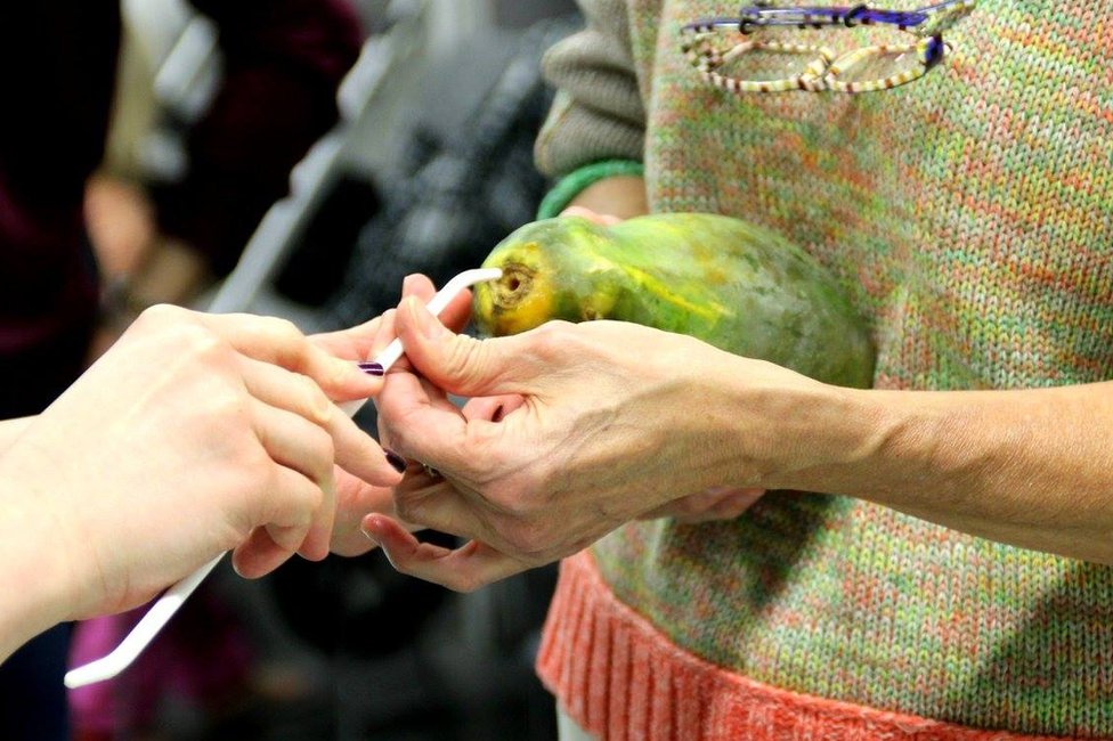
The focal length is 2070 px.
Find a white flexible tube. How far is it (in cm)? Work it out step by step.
Pixel: (197, 576)
Opposite edges: (71, 689), (478, 268)
Span in pixels = √((478 - 71)² + (689 - 268)²) = 586 px
Real span ≈ 18.3 cm
Distance = focal length · real span / span in pixels = 2070 · 18.3 / 586 = 64.6 cm
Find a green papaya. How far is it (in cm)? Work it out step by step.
Pixel: (681, 288)
Opposite edges: (489, 258), (862, 323)
Span in pixels = √((862 - 489)² + (323 - 258)²) = 379 px
Real span ≈ 13.5 cm
Distance = focal length · real span / span in pixels = 2070 · 13.5 / 379 = 73.7 cm
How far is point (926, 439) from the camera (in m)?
0.715
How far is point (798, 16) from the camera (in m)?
0.761
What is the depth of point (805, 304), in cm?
75.6
